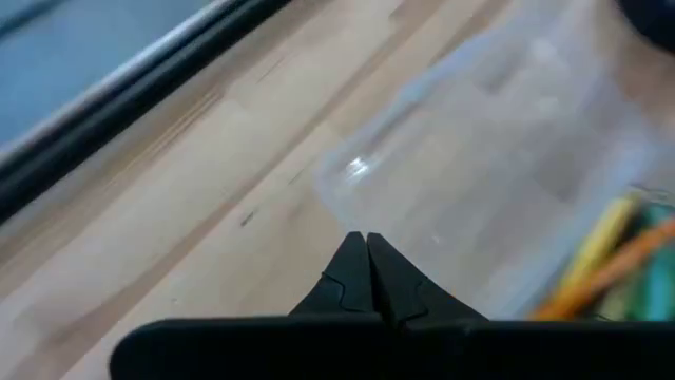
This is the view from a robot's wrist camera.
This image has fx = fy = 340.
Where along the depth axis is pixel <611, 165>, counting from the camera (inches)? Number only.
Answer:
10.4
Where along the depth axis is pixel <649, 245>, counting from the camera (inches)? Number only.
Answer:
8.4
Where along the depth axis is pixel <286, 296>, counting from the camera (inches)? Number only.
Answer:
8.3
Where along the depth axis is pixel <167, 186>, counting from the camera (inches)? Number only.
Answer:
9.0
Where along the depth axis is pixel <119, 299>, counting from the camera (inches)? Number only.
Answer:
8.0
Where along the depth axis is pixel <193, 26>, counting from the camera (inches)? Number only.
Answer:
10.1
